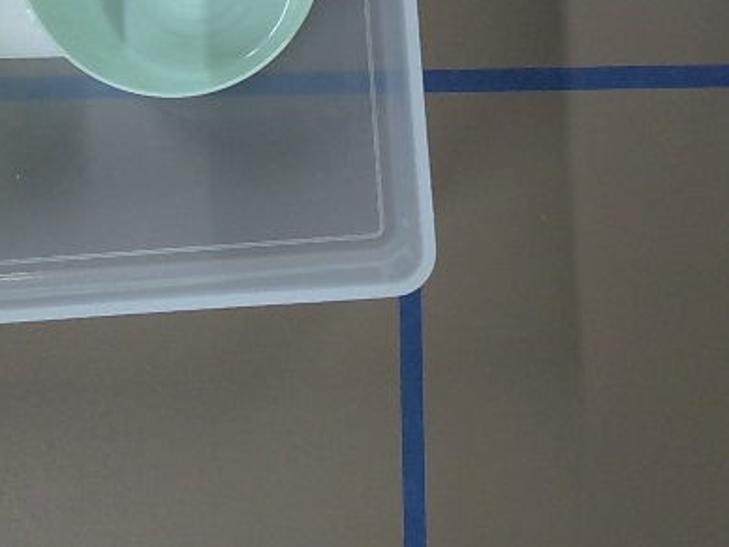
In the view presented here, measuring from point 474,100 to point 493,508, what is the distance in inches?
7.17

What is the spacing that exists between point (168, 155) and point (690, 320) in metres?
0.243

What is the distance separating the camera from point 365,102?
1.254ft

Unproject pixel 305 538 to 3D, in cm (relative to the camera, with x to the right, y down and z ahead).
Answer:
(-2.6, 11.9, 39.6)

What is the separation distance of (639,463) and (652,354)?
4.9 cm

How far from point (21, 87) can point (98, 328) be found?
0.111 metres

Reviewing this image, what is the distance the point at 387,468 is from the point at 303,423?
0.043 m

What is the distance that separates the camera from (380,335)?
15.34 inches

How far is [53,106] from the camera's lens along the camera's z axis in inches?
15.20

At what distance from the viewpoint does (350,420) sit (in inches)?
15.44

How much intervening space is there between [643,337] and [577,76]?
120 mm

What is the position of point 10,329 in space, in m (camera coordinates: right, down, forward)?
(-0.157, 0.025, 0.392)

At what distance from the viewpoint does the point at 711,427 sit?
39.0cm

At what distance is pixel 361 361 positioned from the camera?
39.0 cm

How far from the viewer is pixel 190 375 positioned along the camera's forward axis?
0.392 meters

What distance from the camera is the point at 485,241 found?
0.386m

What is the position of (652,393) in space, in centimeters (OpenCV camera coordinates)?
(12.9, 5.4, 38.9)

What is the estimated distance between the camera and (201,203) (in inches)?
15.24
